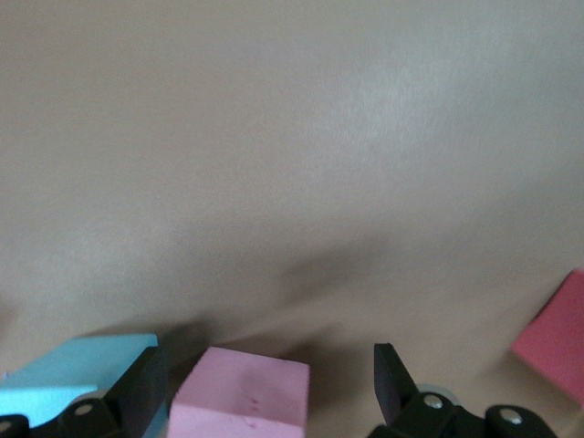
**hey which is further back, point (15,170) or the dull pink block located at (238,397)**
point (15,170)

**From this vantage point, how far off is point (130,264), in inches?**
about 8.7 inches

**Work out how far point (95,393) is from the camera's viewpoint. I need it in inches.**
about 6.1 inches

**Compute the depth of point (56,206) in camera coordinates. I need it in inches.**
about 8.7 inches

